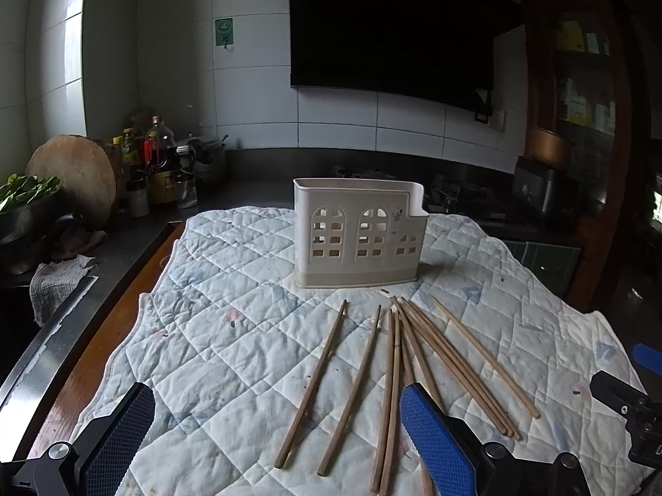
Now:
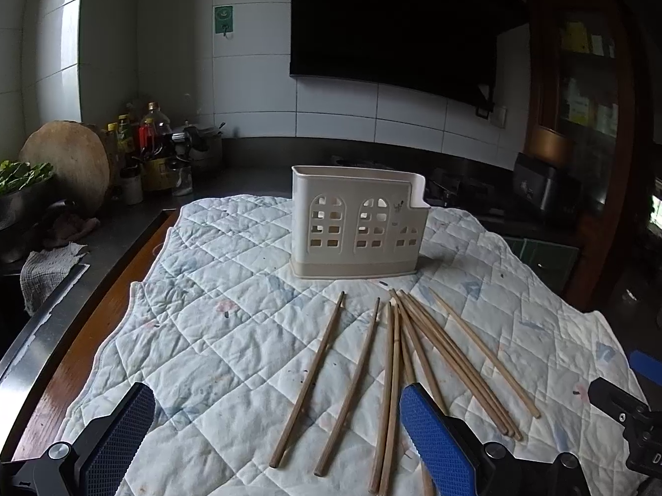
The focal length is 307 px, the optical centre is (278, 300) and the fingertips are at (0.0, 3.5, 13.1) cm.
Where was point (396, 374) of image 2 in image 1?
[396, 379]
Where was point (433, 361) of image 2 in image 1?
[432, 365]
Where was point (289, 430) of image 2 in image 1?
[293, 433]
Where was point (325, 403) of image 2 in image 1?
[327, 407]
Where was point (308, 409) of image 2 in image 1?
[311, 413]
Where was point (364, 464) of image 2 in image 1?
[365, 464]
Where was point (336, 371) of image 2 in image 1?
[339, 377]
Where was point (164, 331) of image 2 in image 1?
[173, 340]
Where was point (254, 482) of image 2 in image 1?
[259, 482]
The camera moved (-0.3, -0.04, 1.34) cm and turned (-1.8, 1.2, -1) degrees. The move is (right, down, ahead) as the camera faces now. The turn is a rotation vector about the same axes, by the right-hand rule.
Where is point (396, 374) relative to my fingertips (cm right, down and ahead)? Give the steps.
In image 1: (396, 379)
Lens distortion: small
With the camera's turn undone = (396, 379) rotated by (1.8, -1.2, 1) degrees = (387, 370)
Shift in x = 387 - 396 = -9 px, too small to triangulate
Estimated depth ~ 26.9 cm
Right of the camera ~ 11.2 cm
Down from the camera ~ 7.1 cm
From the fingertips = (right, down, depth) - fingertips = (11.2, 7.1, 26.9) - (0.0, 3.5, 13.1) = (11.2, 3.6, 13.8) cm
If I closed now, would that point be between the fingertips? no
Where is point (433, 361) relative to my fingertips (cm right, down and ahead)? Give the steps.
In image 1: (432, 365)
Lens distortion: too large to triangulate
Estimated depth ~ 28.6 cm
Right of the camera ~ 16.2 cm
Down from the camera ~ 6.4 cm
From the fingertips = (right, down, depth) - fingertips = (16.2, 6.4, 28.6) - (0.0, 3.5, 13.1) = (16.2, 2.9, 15.5) cm
If I closed now, would that point be between the fingertips? no
